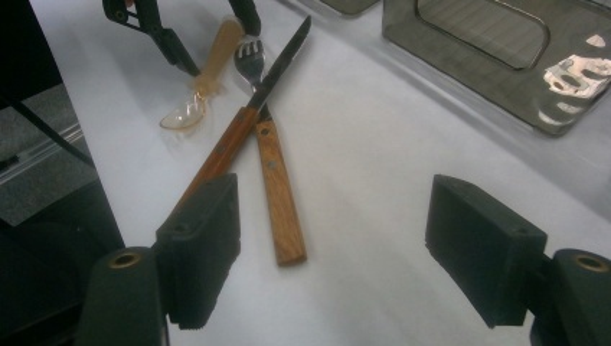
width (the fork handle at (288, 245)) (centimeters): 1.3
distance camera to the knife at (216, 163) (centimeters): 19.5
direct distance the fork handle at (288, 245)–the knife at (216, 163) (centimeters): 7.1
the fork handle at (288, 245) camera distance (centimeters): 16.5
